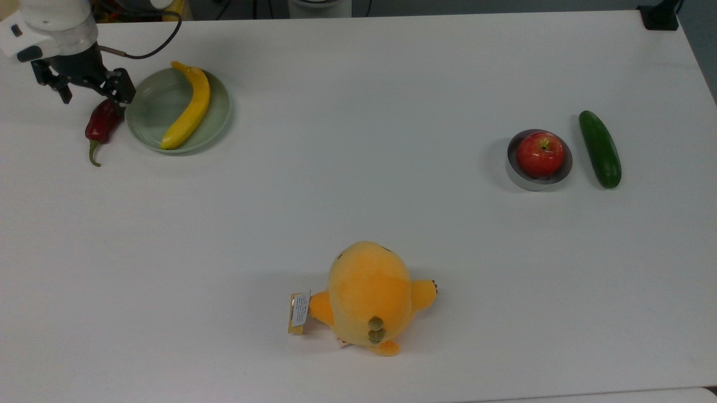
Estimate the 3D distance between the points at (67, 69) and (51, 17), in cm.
10.5
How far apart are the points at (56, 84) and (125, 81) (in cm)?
12.0
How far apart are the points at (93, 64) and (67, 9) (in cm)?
11.4
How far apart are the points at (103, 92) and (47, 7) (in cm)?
19.0
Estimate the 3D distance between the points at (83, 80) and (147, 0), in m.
0.215
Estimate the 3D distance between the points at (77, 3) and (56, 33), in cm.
4.9
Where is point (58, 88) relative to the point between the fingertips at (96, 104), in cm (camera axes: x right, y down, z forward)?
-3.7, -1.8, -4.8
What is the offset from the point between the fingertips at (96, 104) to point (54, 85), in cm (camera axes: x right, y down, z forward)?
-4.1, -2.1, -5.3
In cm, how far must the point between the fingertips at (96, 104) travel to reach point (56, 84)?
7.1
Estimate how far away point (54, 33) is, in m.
0.674
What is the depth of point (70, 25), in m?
0.675
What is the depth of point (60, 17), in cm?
66.1
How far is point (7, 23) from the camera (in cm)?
68.1
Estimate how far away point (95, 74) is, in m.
0.789
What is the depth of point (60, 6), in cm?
64.8
